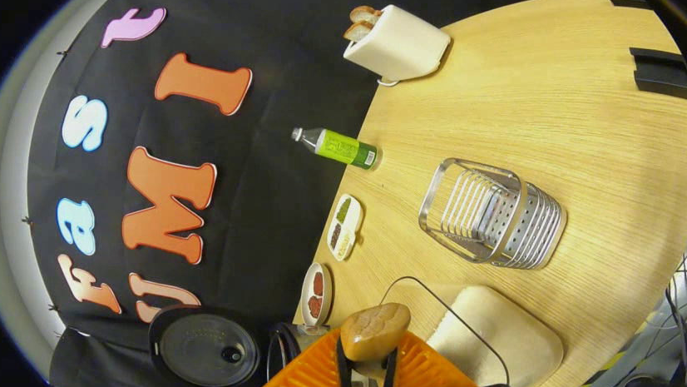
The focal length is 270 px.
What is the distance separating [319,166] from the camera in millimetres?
848

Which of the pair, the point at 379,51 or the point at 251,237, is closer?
the point at 379,51

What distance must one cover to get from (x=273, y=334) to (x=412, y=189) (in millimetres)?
400

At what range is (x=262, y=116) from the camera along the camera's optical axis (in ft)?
2.461

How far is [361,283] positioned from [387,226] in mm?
156

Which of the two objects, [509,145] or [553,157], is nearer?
[553,157]

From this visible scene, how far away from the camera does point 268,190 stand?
32.23 inches

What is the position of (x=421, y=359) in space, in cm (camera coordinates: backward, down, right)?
(-9.2, 8.4, 3.4)

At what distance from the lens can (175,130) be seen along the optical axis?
672mm

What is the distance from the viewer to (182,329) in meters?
0.354

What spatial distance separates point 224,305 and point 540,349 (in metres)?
1.029

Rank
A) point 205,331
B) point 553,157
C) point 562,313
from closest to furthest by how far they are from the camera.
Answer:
point 562,313
point 553,157
point 205,331

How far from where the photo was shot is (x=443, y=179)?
1.251ft

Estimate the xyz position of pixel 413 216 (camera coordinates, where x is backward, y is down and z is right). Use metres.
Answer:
(-0.429, 0.044, 0.117)

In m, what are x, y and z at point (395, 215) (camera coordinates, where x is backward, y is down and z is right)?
(-0.487, 0.048, 0.097)

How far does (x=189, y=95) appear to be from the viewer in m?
0.657

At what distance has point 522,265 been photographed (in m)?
0.185

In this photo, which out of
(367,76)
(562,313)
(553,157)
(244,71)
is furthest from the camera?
(367,76)

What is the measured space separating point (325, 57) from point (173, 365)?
989mm

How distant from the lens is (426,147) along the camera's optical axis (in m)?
0.450

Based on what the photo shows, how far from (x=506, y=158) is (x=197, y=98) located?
807 millimetres

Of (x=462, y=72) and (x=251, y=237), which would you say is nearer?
(x=462, y=72)

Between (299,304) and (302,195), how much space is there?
0.499 m
